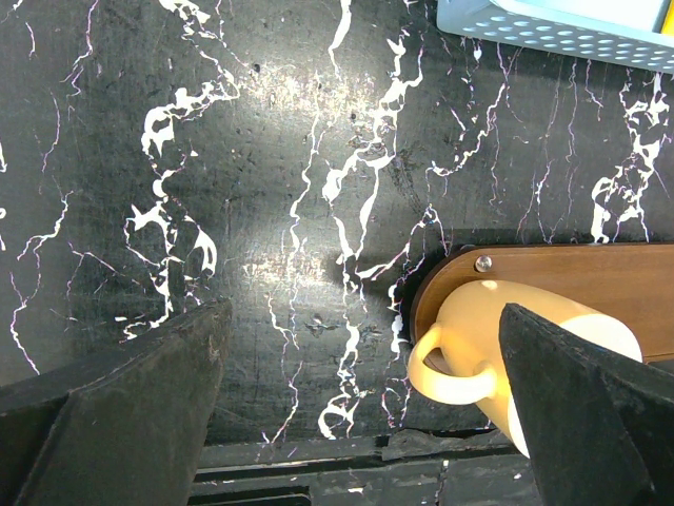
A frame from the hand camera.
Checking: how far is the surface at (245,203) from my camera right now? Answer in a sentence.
It's about 28.5 cm away.

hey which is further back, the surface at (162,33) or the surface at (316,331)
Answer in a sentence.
My answer is the surface at (316,331).

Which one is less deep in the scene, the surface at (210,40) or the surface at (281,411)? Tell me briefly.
The surface at (210,40), it seems.

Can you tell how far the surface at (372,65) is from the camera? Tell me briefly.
Looks like 28.4 cm.

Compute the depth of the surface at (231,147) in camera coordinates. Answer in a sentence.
I'd say 27.6 cm.

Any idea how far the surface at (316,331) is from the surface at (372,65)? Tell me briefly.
Roughly 17.7 cm.

